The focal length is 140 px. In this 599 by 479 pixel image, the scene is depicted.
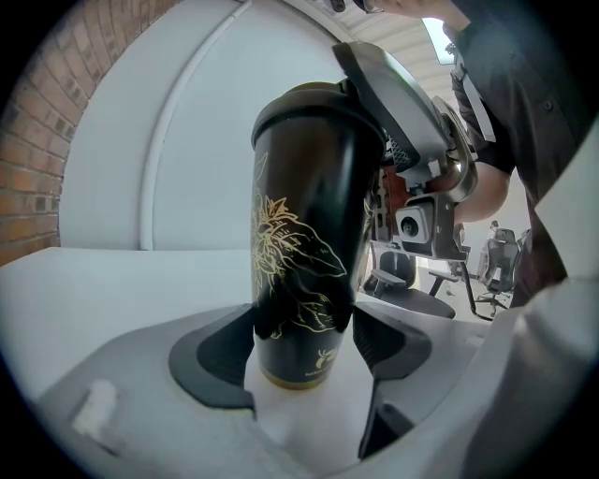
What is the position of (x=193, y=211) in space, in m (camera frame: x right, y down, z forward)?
(-0.370, -0.085, 0.411)

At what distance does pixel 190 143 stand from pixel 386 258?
1.406m

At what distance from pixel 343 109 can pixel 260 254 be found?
98 millimetres

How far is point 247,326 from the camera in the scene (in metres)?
0.090

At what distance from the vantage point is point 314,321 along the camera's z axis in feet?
0.261

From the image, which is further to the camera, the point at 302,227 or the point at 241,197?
the point at 241,197

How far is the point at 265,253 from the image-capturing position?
0.081 meters

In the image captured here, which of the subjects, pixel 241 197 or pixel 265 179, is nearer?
pixel 265 179

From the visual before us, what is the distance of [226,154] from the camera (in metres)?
0.444

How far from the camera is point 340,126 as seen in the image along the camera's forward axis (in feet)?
0.209

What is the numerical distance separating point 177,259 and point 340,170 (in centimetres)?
43.1

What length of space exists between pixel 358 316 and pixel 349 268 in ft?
0.149

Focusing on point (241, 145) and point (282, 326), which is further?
point (241, 145)

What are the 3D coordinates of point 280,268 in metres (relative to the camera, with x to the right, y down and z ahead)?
(-0.012, 0.018, 0.077)

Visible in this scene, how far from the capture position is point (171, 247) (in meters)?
0.379

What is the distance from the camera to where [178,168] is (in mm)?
354

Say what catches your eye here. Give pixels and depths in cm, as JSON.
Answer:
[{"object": "black travel cup", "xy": [305, 214], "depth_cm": 7.1}]

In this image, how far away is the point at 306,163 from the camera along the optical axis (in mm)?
67
